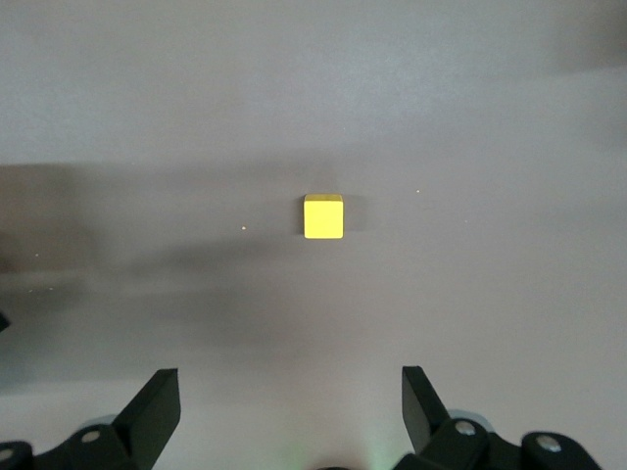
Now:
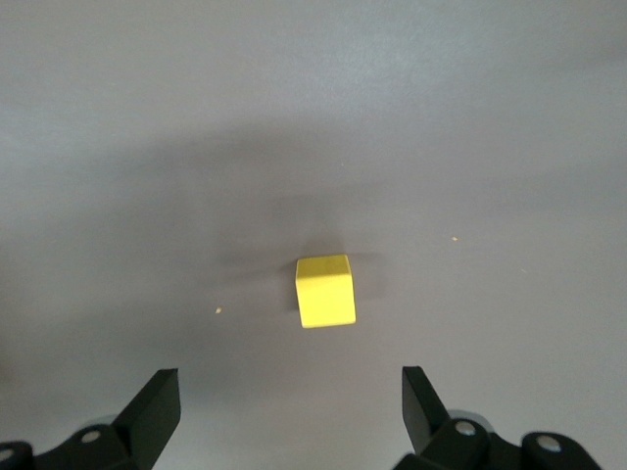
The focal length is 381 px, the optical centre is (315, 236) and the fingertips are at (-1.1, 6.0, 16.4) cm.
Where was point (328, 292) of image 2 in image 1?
[325, 211]
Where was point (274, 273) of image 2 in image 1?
[287, 203]
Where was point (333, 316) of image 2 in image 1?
[327, 232]
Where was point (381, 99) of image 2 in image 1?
[375, 86]
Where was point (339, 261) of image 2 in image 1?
[335, 196]
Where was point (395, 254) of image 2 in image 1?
[376, 197]
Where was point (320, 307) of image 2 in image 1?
[319, 224]
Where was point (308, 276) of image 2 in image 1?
[312, 200]
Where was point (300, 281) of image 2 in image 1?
[307, 202]
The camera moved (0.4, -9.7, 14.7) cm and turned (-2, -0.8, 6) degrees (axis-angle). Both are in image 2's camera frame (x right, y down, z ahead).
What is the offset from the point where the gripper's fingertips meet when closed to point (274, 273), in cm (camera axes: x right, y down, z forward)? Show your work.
Match in image 1: (287, 203)
Lens distortion: small
With the camera's turn undone = (287, 203) rotated by (2, 0.8, -6) degrees = (288, 192)
Disparity in y = 192 − 273 = -81 px
Pixels from centre = 192 − 236 = -44 px
Depth = (focal length × move down − pixels from centre × move ahead) ÷ disparity = (381 × (-9.7) − (-44) × 14.7) ÷ (-81) = (-3695.7 − (-646.8)) ÷ (-81) = -3048.9 ÷ (-81) = 37.6 cm
Right of the camera = (x − centre x) × depth ÷ focal length = (274 − 315) × 37.6 ÷ 381 = -4.0 cm
Down from the camera = (y − centre y) × depth ÷ focal length = (273 − 236) × 37.6 ÷ 381 = 3.7 cm
Offset = (right, down, depth) − fingertips = (-4.0, 3.7, 37.6) − (-1.1, 6.0, 16.4) = (-2.9, -2.3, 21.2) cm
Is that point where the fingertips would close? no
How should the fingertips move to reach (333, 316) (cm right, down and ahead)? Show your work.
Match in image 1: (327, 232)
Lens distortion: small
With the camera's turn undone = (327, 232) rotated by (2, 0.8, -6) degrees = (331, 217)
Disparity in y = 217 − 316 = -99 px
Pixels from centre = 217 − 236 = -19 px
Depth = (focal length × move down − pixels from centre × move ahead) ÷ disparity = (381 × (-9.7) − (-19) × 14.7) ÷ (-99) = (-3695.7 − (-279.3)) ÷ (-99) = -3416.4 ÷ (-99) = 34.5 cm
Right of the camera = (x − centre x) × depth ÷ focal length = (333 − 315) × 34.5 ÷ 381 = 1.6 cm
Down from the camera = (y − centre y) × depth ÷ focal length = (316 − 236) × 34.5 ÷ 381 = 7.2 cm
Offset = (right, down, depth) − fingertips = (1.6, 7.2, 34.5) − (-1.1, 6.0, 16.4) = (2.7, 1.2, 18.1) cm
Is that point where the fingertips would close? no
